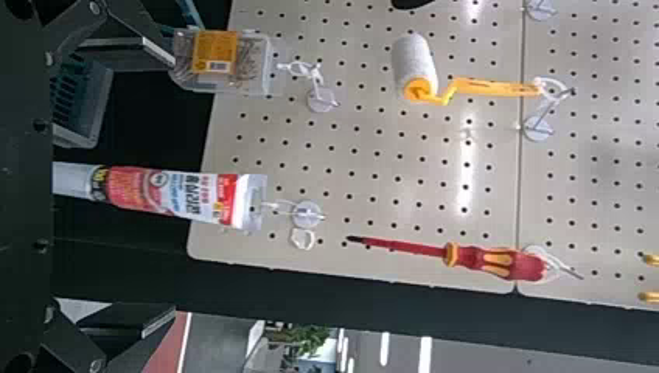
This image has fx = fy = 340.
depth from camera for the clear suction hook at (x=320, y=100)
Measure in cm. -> roughly 43.2 centimetres
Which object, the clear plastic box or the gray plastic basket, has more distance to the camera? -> the gray plastic basket
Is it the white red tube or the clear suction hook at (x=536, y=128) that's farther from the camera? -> the clear suction hook
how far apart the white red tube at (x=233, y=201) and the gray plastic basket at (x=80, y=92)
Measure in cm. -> roughly 24.7 centimetres
